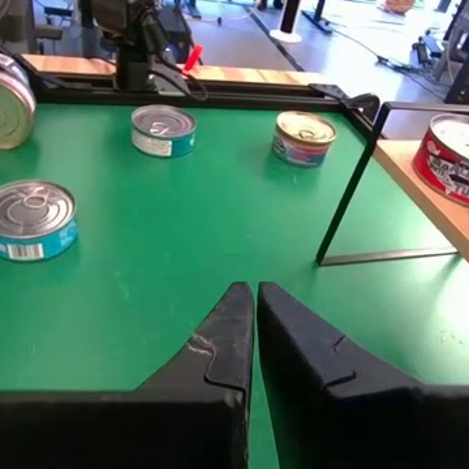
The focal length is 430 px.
1.5 in wide hole, the blue-and-pink labelled can seen at x=306, y=132 pass or not
[1] Yes
[2] No
Answer: 2
Measure the width of the blue-labelled tin seen at x=162, y=123 from the image.
[1] 3.1 in
[2] 4.4 in
Answer: 1
Please tell me the depth of the blue-and-pink labelled can seen at x=306, y=132 as seen from the camera.
[1] 22.8 in
[2] 48.6 in
Answer: 1
